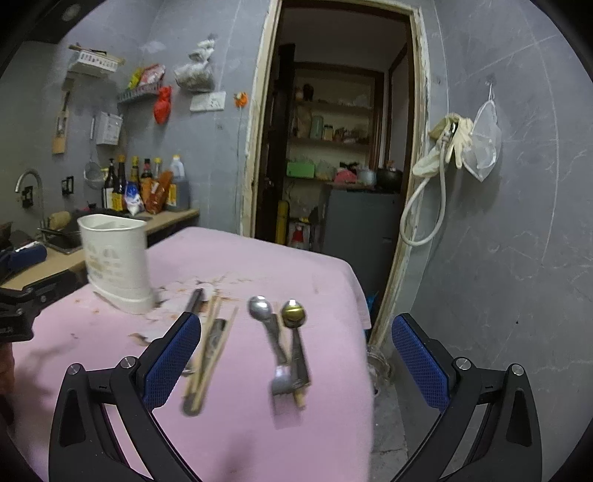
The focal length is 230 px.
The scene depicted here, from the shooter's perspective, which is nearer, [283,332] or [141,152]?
[283,332]

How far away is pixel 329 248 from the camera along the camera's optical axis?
136.1 centimetres

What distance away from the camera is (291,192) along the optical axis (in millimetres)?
2195

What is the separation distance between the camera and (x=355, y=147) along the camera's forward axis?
2037mm

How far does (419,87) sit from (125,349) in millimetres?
1255

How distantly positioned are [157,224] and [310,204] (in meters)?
1.639

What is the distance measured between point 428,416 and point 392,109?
2.173 meters

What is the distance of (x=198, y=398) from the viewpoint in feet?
0.568

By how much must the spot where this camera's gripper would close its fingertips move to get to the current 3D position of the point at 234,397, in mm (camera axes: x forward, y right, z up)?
(54, -59, -111)

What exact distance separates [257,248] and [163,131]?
2.817 feet

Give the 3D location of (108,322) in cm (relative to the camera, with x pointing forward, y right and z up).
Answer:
(23.4, -27.0, -10.8)

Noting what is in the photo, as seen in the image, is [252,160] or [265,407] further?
[252,160]

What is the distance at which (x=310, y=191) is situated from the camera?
2.166 metres

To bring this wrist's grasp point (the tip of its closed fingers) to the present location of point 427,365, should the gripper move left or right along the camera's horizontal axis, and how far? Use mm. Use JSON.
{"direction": "right", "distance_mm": 49}

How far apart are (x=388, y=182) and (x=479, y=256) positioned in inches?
33.32

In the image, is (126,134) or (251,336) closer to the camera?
(251,336)

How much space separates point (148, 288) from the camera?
0.290 meters

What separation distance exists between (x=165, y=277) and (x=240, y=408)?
1.002ft

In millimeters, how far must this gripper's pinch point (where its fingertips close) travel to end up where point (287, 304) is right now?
217

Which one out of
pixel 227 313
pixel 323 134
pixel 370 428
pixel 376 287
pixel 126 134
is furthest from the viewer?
pixel 323 134

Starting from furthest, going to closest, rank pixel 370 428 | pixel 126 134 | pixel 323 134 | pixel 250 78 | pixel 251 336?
pixel 323 134 → pixel 126 134 → pixel 250 78 → pixel 251 336 → pixel 370 428

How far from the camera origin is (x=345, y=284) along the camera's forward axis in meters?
0.438

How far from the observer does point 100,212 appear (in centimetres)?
59.7

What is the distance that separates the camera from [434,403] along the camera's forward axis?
56mm

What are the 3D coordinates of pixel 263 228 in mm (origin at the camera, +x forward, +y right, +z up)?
(1655, -223, 140)

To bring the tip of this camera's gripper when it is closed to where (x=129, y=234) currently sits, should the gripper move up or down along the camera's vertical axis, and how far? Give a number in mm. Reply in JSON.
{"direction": "up", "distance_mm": 53}

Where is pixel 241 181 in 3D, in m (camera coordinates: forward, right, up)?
(0.936, -0.229, 0.285)
